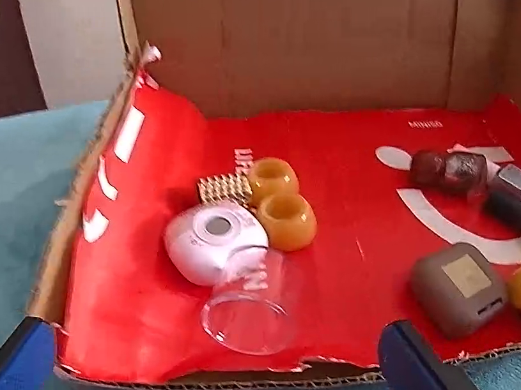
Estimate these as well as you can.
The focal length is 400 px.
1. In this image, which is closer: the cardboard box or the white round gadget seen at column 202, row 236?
The white round gadget is closest.
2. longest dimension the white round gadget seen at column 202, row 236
Approximately 5.0 cm.
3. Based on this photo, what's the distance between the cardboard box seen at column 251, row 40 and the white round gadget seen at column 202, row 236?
Estimated: 19.0 cm.
